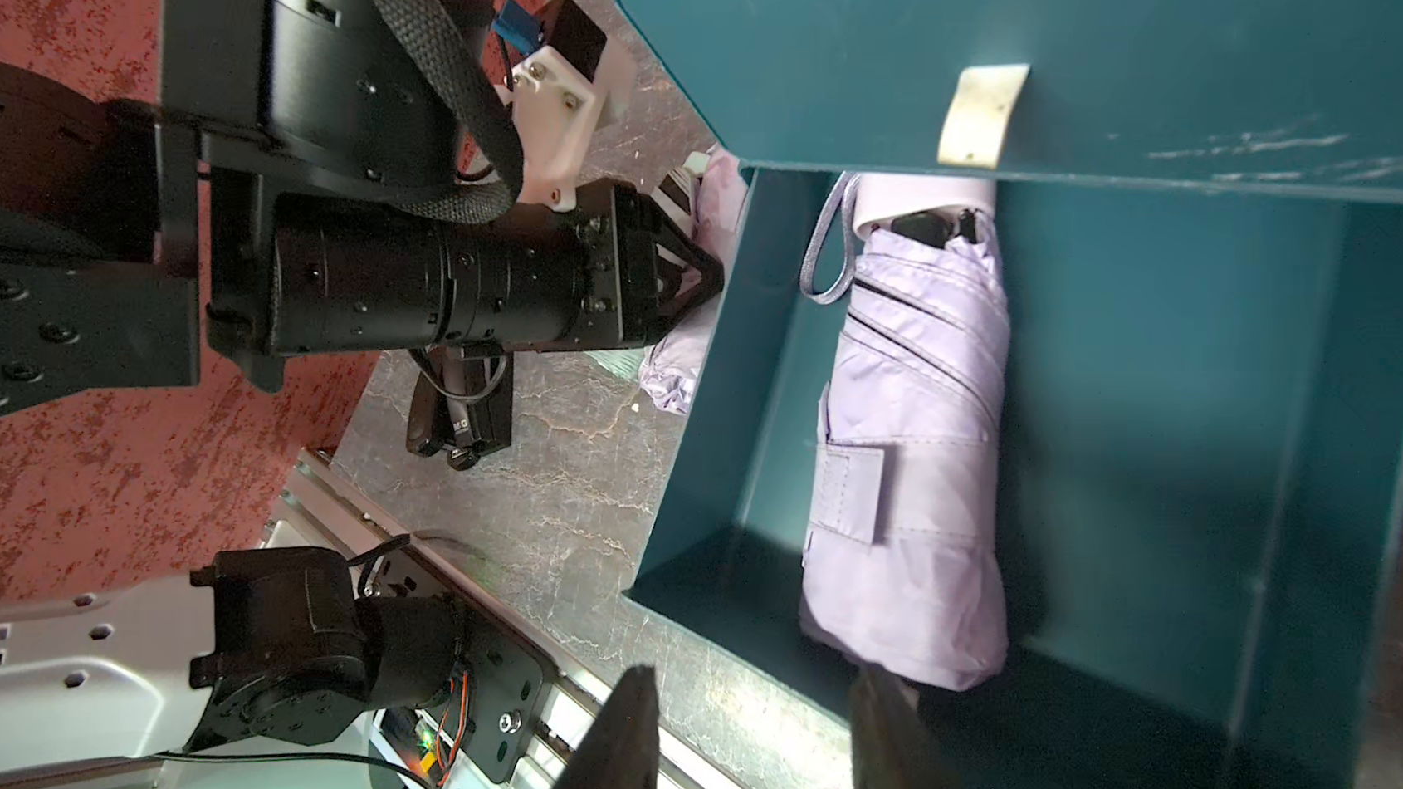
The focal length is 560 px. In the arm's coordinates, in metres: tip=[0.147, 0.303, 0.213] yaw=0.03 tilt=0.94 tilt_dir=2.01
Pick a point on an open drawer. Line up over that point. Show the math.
Open drawer: at (1251, 409)
Where the gripper would land: (887, 665)
Offset right in the picture ≈ 0.110 m
Offset up in the picture ≈ 0.071 m
Picture right, in the arm's axes = (cos(yaw), sin(yaw)) = (cos(0.03), sin(0.03)) = (1.000, 0.030)
Picture up, in the arm's axes = (-sin(yaw), cos(yaw)) = (-0.030, 1.000)
Move = offset right * picture right + offset up * picture up = 0.110 * (1.000, 0.030) + 0.071 * (-0.030, 1.000) = (0.108, 0.074) m
New position = tip + move = (0.147, 0.303) + (0.108, 0.074) = (0.255, 0.377) m
Length of the move = sqrt(0.108^2 + 0.074^2) = 0.131 m
Lined up before the move (within 0.02 m)? 0.131 >= 0.02, so no
